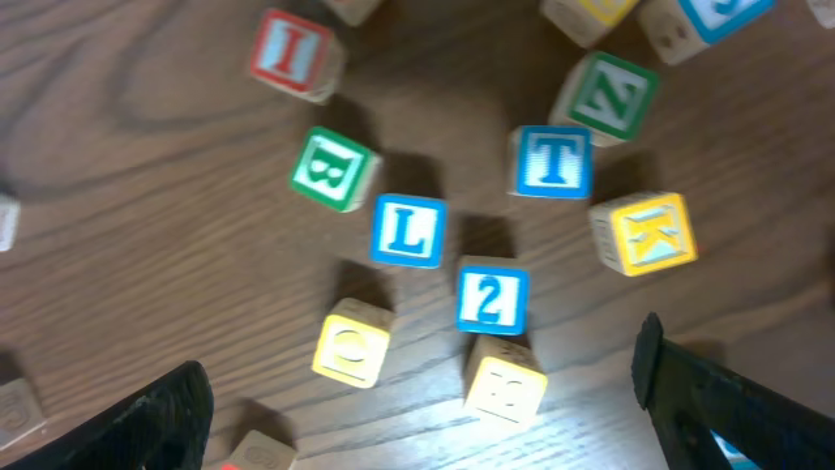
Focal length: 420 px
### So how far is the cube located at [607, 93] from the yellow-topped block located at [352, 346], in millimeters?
155 mm.

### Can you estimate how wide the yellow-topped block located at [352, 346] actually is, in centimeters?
3.0 cm.

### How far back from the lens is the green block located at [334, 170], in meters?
0.186 m.

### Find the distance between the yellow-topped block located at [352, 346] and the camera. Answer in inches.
7.6 in.

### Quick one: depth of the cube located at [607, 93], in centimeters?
17.5 cm.

